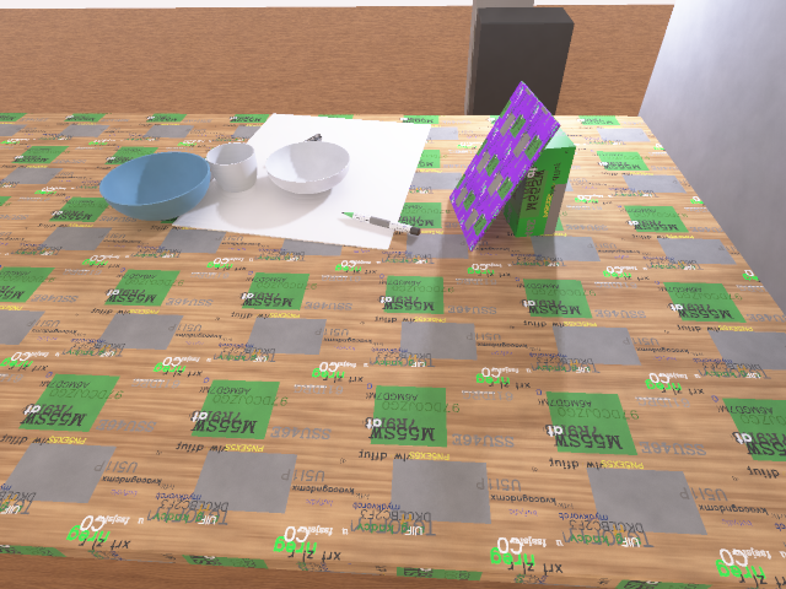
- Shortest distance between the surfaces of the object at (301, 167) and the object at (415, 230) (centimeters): 5
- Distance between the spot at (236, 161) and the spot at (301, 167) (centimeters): 12
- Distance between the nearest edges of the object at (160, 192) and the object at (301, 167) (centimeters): 9
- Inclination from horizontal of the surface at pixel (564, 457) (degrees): 0
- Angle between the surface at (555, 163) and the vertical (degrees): 0
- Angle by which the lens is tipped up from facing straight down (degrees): 47
